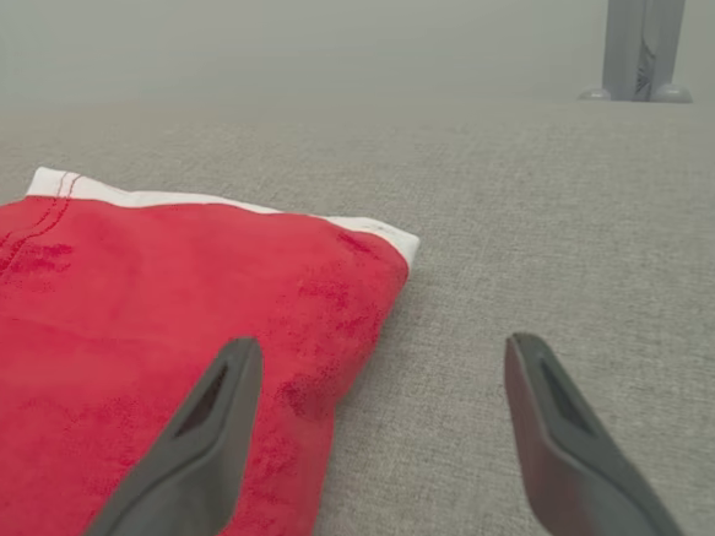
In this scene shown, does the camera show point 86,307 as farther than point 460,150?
No

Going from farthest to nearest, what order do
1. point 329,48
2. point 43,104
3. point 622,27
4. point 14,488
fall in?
point 43,104 > point 329,48 > point 622,27 > point 14,488

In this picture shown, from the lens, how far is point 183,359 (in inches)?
6.64

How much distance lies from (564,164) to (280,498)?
0.219 metres

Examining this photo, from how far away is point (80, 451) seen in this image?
151mm

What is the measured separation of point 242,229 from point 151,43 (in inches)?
27.80

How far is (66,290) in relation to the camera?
7.92 inches

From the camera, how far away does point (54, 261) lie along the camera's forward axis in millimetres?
211

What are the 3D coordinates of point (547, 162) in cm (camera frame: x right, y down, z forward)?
(9.4, -5.2, 30.1)

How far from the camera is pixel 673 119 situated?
0.324 meters

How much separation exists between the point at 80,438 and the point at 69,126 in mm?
376

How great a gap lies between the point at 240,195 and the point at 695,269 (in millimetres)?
214

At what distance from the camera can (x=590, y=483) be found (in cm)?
7.5

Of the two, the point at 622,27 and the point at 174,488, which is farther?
the point at 622,27

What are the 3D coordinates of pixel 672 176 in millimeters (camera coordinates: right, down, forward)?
(143, -42, 274)

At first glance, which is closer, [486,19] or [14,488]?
[14,488]

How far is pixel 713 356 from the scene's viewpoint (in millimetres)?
188

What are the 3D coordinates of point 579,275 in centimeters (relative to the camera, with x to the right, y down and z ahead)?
(8.4, 0.3, 22.8)

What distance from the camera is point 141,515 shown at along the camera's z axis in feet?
0.232

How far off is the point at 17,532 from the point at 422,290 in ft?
0.499

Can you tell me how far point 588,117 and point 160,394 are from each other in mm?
283

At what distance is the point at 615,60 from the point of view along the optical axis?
0.614m

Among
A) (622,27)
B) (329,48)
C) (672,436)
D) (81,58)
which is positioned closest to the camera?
(672,436)
